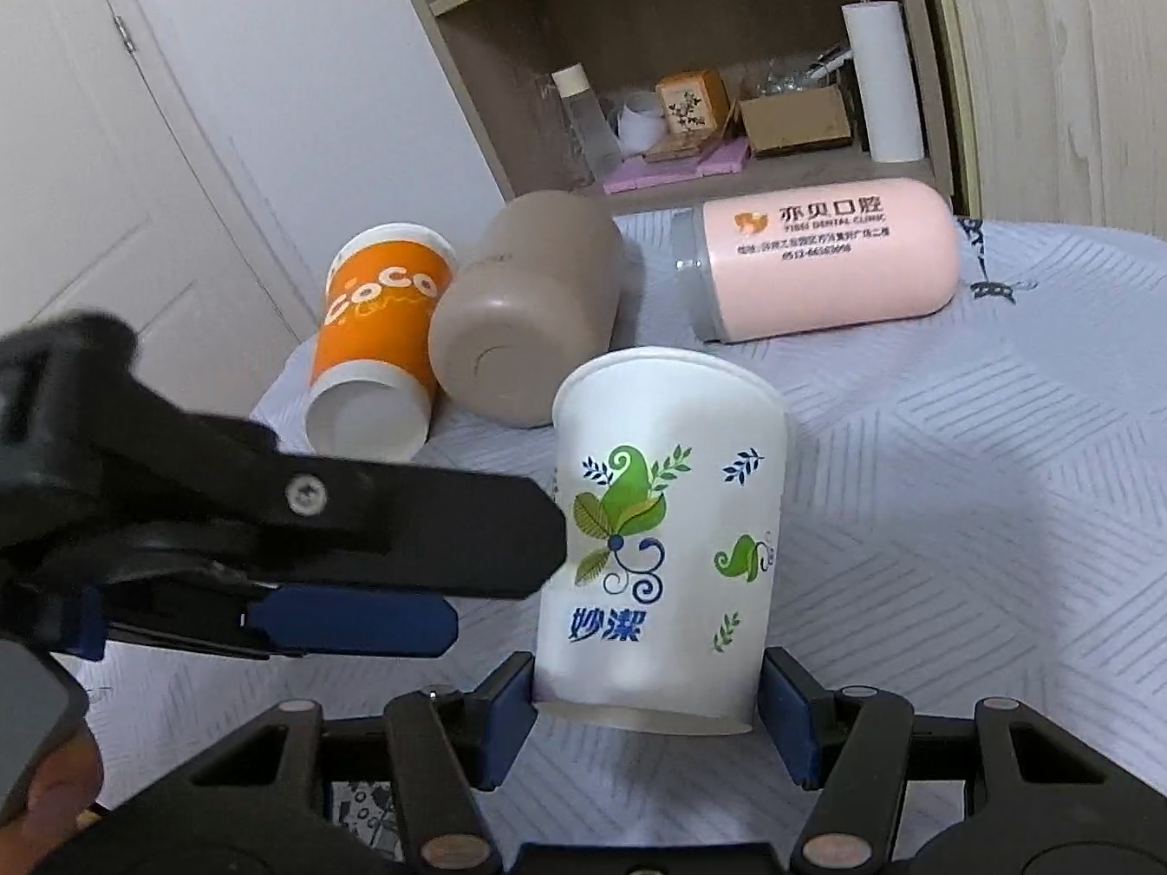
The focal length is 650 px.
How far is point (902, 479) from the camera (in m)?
0.194
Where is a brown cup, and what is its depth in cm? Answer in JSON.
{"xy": [528, 313], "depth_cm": 22.9}
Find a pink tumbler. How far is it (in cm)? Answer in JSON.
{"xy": [807, 258], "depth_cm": 22.4}
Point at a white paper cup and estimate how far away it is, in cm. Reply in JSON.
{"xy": [673, 442], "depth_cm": 12.1}
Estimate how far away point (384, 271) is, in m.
0.301
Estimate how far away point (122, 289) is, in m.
0.891
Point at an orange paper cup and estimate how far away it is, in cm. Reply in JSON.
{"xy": [369, 407], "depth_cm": 26.8}
